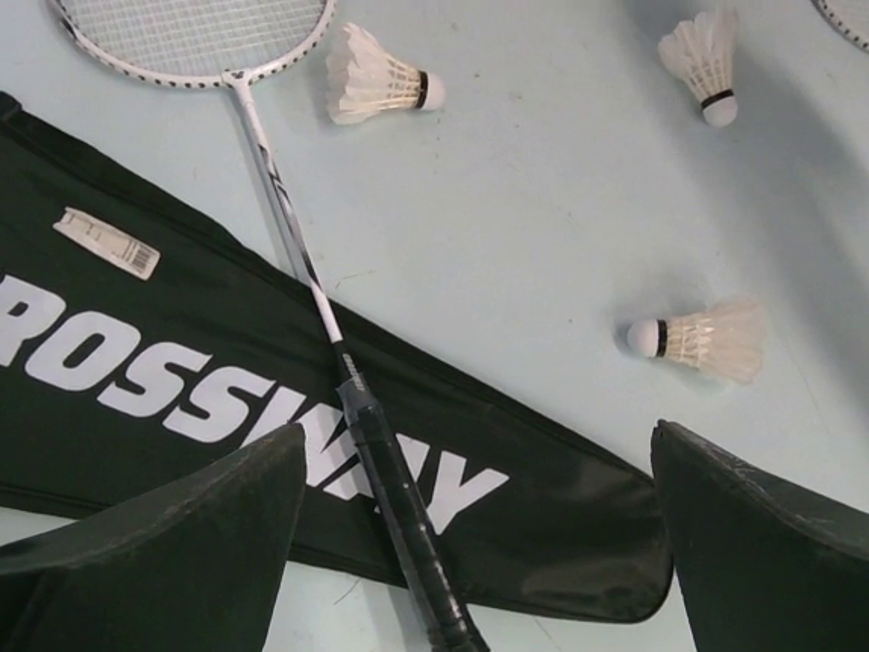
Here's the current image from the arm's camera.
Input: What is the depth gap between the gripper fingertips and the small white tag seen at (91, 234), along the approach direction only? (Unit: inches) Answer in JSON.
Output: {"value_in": 8.4}
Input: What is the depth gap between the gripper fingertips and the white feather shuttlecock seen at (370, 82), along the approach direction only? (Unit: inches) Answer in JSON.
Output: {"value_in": 12.9}
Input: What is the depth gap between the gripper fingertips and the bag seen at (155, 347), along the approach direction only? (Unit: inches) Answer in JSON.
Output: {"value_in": 6.2}
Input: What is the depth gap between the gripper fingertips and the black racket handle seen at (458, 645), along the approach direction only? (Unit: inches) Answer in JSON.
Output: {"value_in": 0.2}
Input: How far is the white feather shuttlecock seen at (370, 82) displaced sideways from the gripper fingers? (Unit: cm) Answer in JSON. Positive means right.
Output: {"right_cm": -7.6}
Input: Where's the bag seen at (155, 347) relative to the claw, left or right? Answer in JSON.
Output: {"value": "left"}
